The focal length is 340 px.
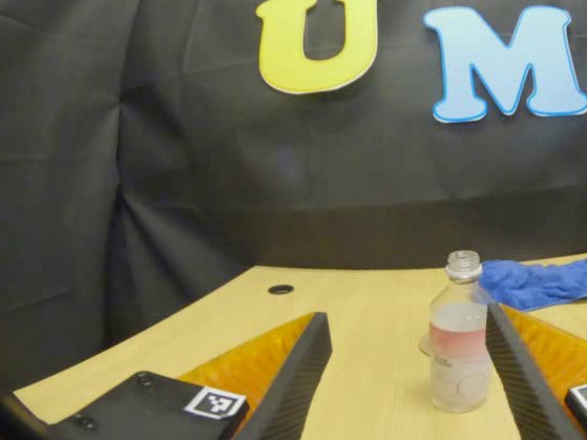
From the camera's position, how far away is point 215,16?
80.5cm

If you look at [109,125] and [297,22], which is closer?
[297,22]

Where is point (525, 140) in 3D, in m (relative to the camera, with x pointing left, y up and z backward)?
(-0.508, 0.193, -0.594)

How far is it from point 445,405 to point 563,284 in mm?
371

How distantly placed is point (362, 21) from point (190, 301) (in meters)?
1.029

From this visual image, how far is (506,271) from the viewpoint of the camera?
0.530 meters

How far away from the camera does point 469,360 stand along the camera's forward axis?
0.842 feet

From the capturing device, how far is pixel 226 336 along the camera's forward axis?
55.6cm

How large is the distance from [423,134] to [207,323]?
2.095ft

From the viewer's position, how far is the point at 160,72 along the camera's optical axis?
2.950ft

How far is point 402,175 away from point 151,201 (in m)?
0.743

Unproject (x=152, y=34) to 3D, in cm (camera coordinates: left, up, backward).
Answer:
(52.8, 64.3, -89.5)

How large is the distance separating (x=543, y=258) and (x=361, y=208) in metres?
0.469

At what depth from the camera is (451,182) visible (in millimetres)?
678

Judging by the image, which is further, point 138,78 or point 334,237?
point 138,78

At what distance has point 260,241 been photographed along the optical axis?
879mm

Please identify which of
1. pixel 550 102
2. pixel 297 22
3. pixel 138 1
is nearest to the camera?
pixel 550 102

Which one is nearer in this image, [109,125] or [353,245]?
[353,245]

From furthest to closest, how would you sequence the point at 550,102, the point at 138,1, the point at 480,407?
the point at 138,1
the point at 550,102
the point at 480,407

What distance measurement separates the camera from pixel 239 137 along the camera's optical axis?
834 mm

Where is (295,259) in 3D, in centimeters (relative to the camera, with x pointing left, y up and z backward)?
(-0.2, -11.5, -85.7)

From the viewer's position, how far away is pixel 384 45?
26.08 inches

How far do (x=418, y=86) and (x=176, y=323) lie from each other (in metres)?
0.766
